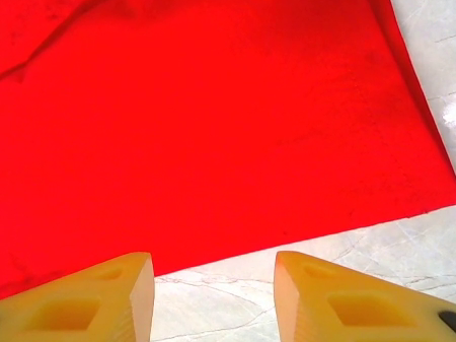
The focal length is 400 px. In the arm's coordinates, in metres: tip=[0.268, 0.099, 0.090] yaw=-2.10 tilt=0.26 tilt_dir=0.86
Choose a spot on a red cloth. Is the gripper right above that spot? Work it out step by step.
Red cloth: pixel (218, 103)
Where the gripper would land: (260, 132)
Offset right in the image ≈ -0.018 m
Offset up in the image ≈ 0.011 m
Image right, in the arm's axes = (cos(yaw), sin(yaw)) = (cos(-2.10), sin(-2.10)) = (-0.505, -0.863)
Image up, in the arm's axes = (-sin(yaw), cos(yaw)) = (0.863, -0.505)
Move = offset right * image right + offset up * image up = -0.018 * (-0.505, -0.863) + 0.011 * (0.863, -0.505) = (0.019, 0.010) m
New position = tip + move = (0.268, 0.099) + (0.019, 0.010) = (0.287, 0.109) m
Length of the move = sqrt(0.019^2 + 0.010^2) = 0.021 m
Lined up (within 0.02 m)? 0.021 >= 0.02, so no
